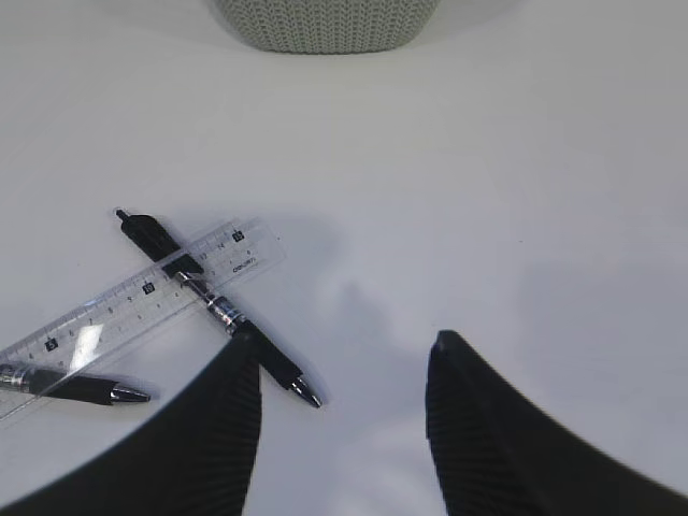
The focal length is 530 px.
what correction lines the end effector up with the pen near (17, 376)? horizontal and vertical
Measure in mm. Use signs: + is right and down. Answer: -147, 87
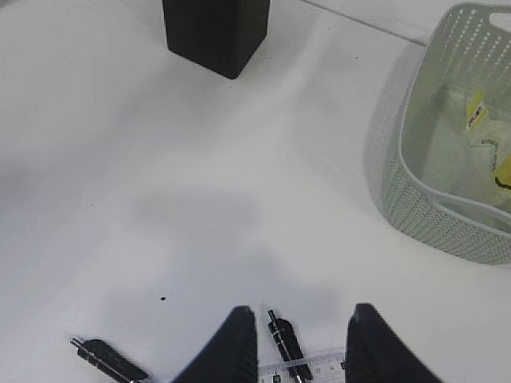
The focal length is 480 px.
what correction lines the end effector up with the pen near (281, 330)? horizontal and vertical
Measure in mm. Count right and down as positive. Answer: -10, 149
